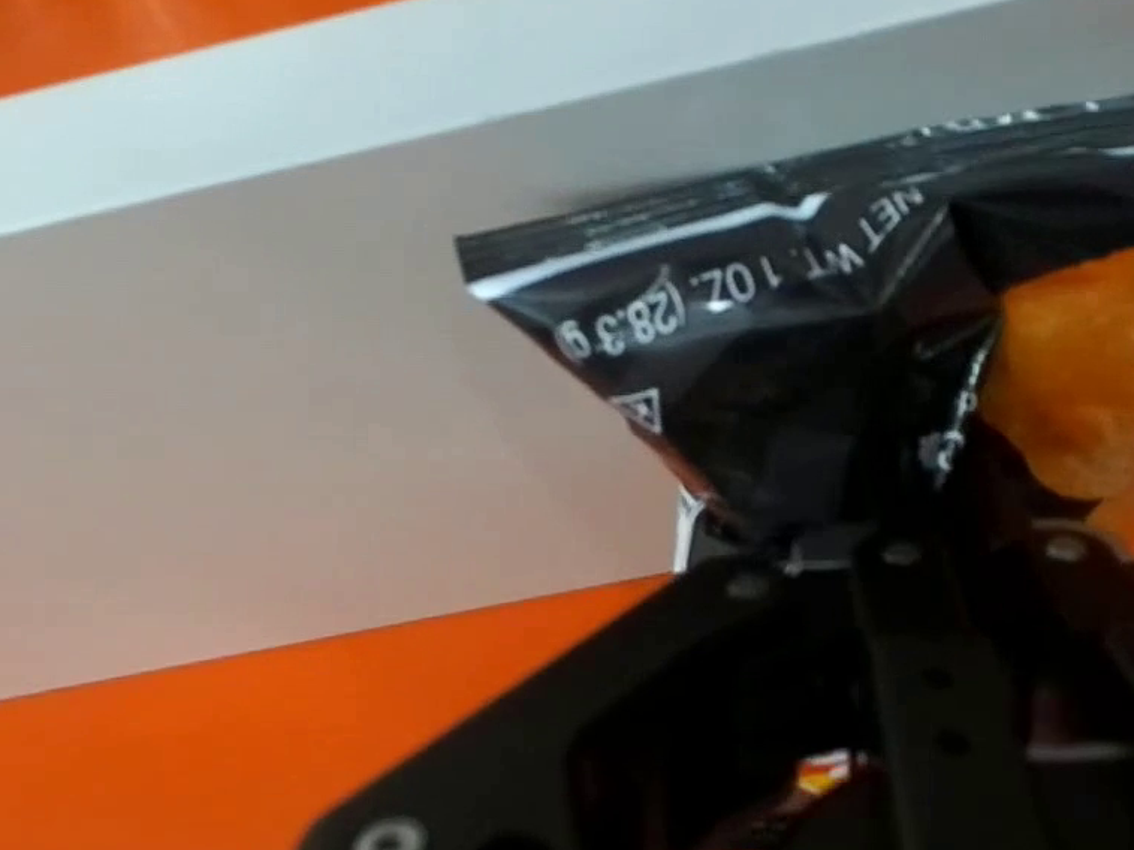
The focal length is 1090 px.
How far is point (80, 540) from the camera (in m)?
0.24
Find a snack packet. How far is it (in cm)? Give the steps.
Location: (1010, 267)
Edge pixels: (902, 133), (947, 473)
Size in the image = sqrt((947 - 902)^2 + (473 - 133)^2) = 343 px
Real size: about 4.6 cm
Distance from the camera = focal length * real size / size in the image = 1090 * 4.6 / 343 = 14.6 cm
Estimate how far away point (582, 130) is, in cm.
14.0
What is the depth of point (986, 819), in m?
0.08
